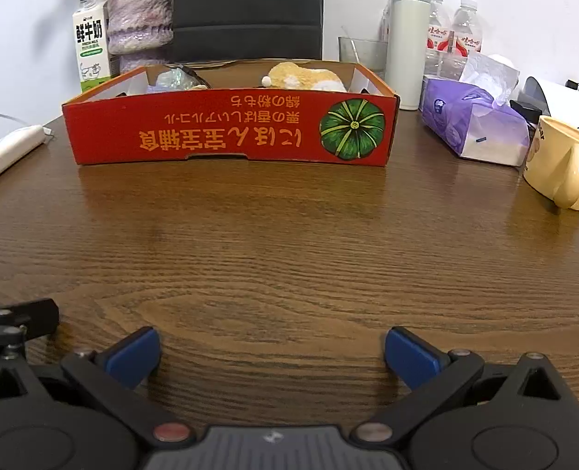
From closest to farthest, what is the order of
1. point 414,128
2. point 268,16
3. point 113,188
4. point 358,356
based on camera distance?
point 358,356, point 113,188, point 414,128, point 268,16

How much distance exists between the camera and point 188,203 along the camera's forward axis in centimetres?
25.1

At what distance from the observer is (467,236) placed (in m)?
0.229

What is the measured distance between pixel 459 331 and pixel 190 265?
0.153 m

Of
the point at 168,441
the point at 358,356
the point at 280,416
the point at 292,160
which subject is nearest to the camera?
the point at 168,441

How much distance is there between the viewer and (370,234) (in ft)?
0.742

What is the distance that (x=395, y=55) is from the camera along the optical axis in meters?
0.469

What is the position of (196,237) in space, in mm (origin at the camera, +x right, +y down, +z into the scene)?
(-59, 1, 217)

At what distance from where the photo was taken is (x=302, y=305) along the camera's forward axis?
174 mm

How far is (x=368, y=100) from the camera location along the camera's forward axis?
27.3 centimetres

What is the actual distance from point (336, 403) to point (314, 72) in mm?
407

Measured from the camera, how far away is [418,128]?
43.0 cm

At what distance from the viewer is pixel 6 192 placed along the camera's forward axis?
10.93 inches

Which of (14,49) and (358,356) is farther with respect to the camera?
(14,49)

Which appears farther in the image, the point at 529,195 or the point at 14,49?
the point at 14,49

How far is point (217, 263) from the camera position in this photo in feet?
0.648

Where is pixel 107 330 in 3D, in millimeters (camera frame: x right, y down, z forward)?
(-92, 48, 152)

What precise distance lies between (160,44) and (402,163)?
1.533 feet

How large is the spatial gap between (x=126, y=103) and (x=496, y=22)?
2.164 feet

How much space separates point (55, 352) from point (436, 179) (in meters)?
0.324

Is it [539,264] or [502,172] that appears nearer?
[539,264]

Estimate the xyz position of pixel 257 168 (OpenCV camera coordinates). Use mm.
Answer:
(-28, -59, 302)

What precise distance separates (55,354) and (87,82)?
630 mm
